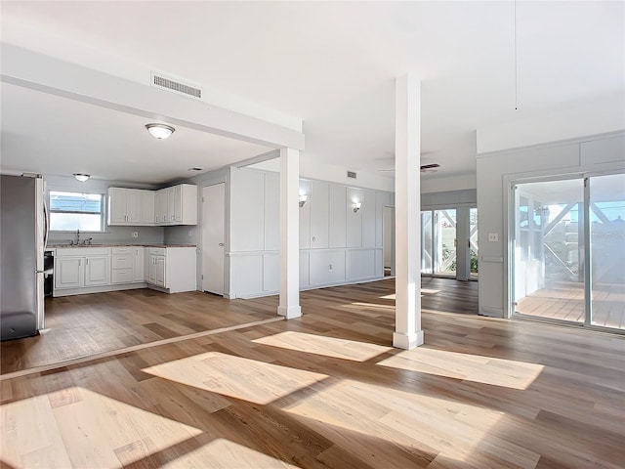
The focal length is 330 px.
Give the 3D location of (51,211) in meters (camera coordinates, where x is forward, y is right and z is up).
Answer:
(7.35, -5.84, 0.51)

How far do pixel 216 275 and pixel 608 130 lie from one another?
258 inches

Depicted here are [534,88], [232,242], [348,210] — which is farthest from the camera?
[348,210]

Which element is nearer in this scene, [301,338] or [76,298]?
[301,338]

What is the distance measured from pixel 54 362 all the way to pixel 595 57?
5.73 meters

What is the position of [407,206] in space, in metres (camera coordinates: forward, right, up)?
(3.33, 0.96, 0.28)

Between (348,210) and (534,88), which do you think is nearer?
(534,88)

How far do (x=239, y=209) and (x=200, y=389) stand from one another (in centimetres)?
425

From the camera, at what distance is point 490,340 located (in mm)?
3688

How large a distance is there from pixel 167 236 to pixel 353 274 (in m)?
4.96

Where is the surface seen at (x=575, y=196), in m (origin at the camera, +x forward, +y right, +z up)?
(4.32, 3.46, 0.49)

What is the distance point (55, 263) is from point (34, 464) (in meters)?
6.19

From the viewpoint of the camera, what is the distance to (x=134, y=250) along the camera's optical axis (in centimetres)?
773

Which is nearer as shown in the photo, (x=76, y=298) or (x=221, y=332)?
(x=221, y=332)

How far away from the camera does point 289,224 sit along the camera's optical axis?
476 cm

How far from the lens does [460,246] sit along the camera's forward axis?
9156 mm

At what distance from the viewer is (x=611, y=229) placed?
4.05 metres

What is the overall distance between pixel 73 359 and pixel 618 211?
6.20 meters

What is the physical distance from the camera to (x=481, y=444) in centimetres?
182

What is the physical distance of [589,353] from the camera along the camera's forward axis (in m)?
3.28

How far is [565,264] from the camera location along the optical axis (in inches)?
173

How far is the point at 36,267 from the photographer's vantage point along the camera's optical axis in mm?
3850

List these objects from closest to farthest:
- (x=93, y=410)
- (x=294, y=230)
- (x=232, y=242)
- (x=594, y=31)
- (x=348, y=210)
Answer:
(x=93, y=410)
(x=594, y=31)
(x=294, y=230)
(x=232, y=242)
(x=348, y=210)
